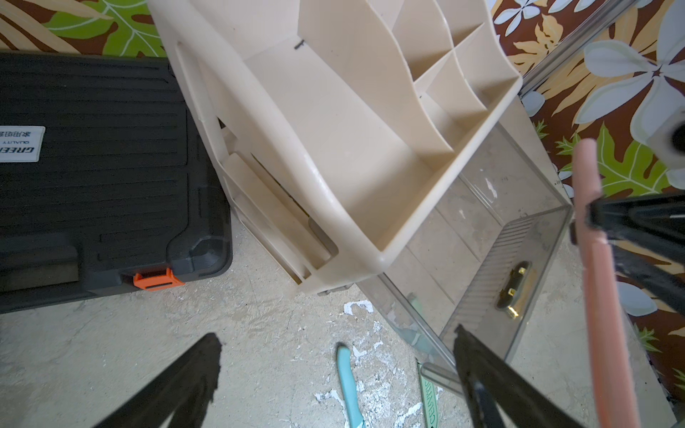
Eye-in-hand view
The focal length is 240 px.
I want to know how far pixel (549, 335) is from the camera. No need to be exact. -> 0.42 meters
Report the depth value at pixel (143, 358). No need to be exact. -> 0.27 meters
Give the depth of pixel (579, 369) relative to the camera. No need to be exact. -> 0.42 meters
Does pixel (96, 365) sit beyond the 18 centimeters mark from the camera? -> Yep
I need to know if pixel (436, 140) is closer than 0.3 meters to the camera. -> Yep
